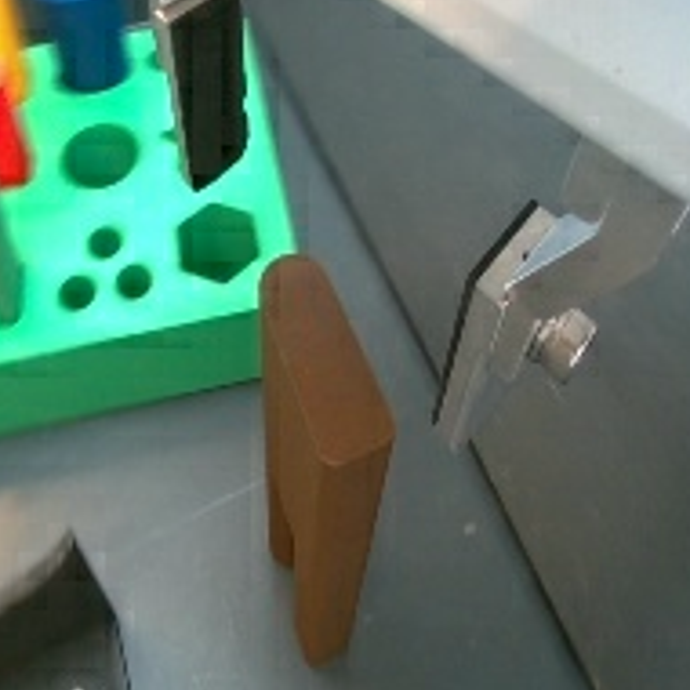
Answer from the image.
- range to the spot at pixel (x=85, y=419): 33 cm.
- range to the spot at pixel (x=404, y=299): 38 cm.
- range to the spot at pixel (x=680, y=608): 26 cm.
- range to the spot at pixel (x=350, y=314): 38 cm.
- range to the spot at pixel (x=270, y=633): 28 cm.
- range to the spot at pixel (x=423, y=568): 30 cm.
- the spot at pixel (x=219, y=615) depth (from camera): 28 cm.
